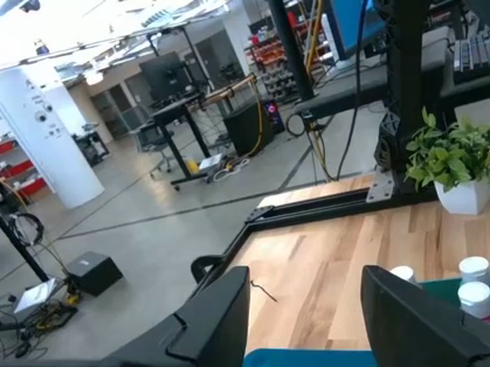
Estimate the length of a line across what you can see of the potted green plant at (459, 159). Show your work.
Real size ≈ 15.7 cm
Edge pixels: (453, 213), (465, 118)
Size in the image = √((465 − 453)² + (213 − 118)²) = 96 px
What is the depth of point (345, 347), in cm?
48.0
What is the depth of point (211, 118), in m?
5.60
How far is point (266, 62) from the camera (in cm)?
560.1
